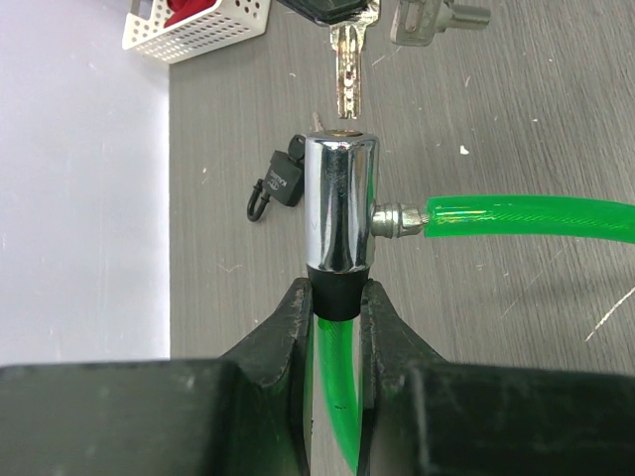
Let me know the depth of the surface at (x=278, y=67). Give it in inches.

Roughly 22.7in from the viewpoint.

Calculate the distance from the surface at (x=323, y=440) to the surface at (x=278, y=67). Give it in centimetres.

They're about 46.2cm apart.

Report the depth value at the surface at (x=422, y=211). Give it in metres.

Maybe 0.129m.

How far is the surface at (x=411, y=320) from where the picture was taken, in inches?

Roughly 15.4in.

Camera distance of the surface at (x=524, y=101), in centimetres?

Depth: 34.6cm.

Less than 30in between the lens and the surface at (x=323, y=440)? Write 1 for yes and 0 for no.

1

